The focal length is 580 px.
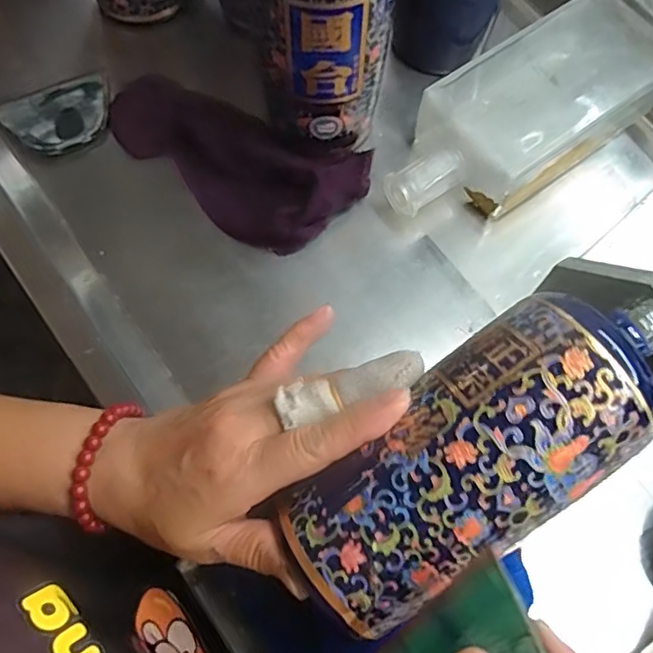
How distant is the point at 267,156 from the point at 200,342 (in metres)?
0.132

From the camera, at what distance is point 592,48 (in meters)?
0.410

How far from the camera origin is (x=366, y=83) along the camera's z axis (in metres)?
0.375

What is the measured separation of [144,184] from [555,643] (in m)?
0.375

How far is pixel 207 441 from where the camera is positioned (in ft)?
0.838

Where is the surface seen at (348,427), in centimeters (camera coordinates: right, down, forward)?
(0.9, 4.3, 24.0)

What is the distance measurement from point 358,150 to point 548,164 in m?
0.133

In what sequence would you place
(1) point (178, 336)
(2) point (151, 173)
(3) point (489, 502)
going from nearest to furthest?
(3) point (489, 502) → (1) point (178, 336) → (2) point (151, 173)

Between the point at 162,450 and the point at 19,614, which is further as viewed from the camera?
the point at 162,450

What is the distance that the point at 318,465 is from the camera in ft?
0.799

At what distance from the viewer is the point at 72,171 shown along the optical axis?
43.5cm

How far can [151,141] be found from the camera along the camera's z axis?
42.8cm

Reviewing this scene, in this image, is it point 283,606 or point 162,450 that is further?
point 283,606

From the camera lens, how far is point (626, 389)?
219 millimetres

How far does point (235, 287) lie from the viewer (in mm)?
396

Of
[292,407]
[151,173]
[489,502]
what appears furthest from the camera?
[151,173]

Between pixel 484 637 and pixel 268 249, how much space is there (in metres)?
0.281

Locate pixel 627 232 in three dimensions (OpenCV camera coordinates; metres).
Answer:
(0.189, -0.058, 0.361)

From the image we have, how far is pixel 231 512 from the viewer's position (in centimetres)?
25.0

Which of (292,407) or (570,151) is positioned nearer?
(292,407)

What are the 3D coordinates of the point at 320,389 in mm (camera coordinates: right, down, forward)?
(-2, 29, 258)

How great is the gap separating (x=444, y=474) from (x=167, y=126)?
0.324 m

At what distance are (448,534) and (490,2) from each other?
0.381 meters
